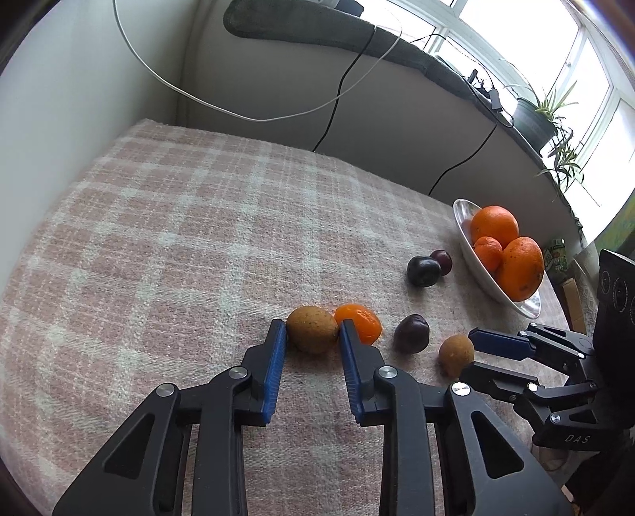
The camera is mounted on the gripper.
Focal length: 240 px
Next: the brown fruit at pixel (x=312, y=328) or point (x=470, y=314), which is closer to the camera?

brown fruit at pixel (x=312, y=328)

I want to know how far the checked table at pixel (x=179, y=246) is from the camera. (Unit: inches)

5.2

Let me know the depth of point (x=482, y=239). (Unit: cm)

21.4

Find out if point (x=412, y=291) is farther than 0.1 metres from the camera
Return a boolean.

true

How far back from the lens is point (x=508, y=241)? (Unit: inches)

8.7

